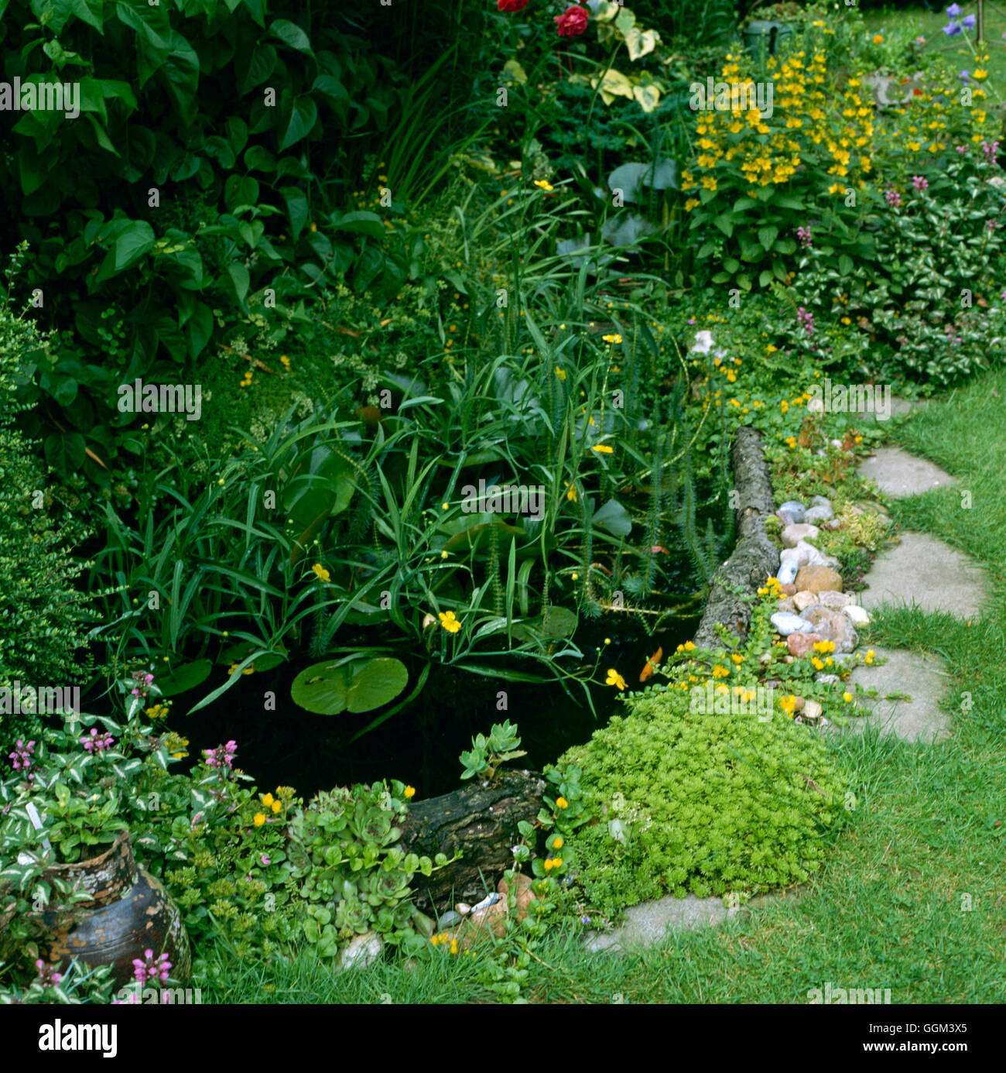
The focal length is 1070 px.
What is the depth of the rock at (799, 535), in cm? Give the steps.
Endpoints: (781, 541), (818, 527)
Actual span ~ 14.2 cm
Apparent span = sqrt((818 - 781)**2 + (541 - 527)**2) = 40 px
Depth = focal length * actual span / apparent span = 1070 * 14.2 / 40 = 379.9 cm
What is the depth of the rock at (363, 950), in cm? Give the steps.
Endpoints: (336, 960), (384, 944)
Actual span ~ 11.6 cm
Apparent span = sqrt((384 - 336)**2 + (960 - 944)**2) = 51 px
Depth = focal length * actual span / apparent span = 1070 * 11.6 / 51 = 243.4 cm
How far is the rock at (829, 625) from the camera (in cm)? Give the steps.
Endpoints: (811, 605), (854, 648)
Actual span ~ 19.2 cm
Apparent span = sqrt((854 - 811)**2 + (648 - 605)**2) = 61 px
Depth = focal length * actual span / apparent span = 1070 * 19.2 / 61 = 336.8 cm
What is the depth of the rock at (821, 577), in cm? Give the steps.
Endpoints: (795, 579), (842, 579)
Actual span ~ 16.0 cm
Apparent span = 842 - 795 = 47 px
Depth = focal length * actual span / apparent span = 1070 * 16.0 / 47 = 364.3 cm
